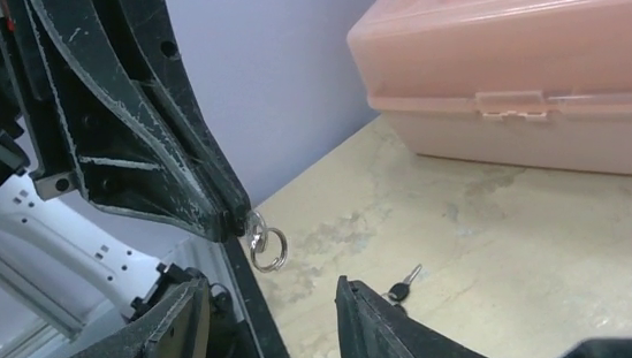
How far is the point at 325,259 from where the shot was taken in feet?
2.215

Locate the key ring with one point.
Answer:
[267, 244]

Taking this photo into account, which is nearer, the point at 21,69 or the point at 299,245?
the point at 21,69

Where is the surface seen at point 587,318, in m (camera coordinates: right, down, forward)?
(0.237, 0.122, 0.454)

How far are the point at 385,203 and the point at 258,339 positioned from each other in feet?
0.808

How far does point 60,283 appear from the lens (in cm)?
82.1

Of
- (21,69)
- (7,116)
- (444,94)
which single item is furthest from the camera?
(444,94)

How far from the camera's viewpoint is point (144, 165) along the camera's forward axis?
191 millimetres

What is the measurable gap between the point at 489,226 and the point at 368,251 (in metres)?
0.150

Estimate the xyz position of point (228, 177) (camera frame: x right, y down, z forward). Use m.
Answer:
(-0.033, 0.000, 0.183)

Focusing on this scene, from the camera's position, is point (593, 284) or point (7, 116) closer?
point (7, 116)

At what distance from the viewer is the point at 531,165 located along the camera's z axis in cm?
59.7

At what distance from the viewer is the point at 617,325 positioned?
438 mm

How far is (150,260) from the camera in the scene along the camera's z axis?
55.3 centimetres

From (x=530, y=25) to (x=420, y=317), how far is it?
43.9 centimetres

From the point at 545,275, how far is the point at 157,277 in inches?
15.83

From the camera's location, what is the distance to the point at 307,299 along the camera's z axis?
63.8 centimetres

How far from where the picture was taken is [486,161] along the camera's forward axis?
64.3cm
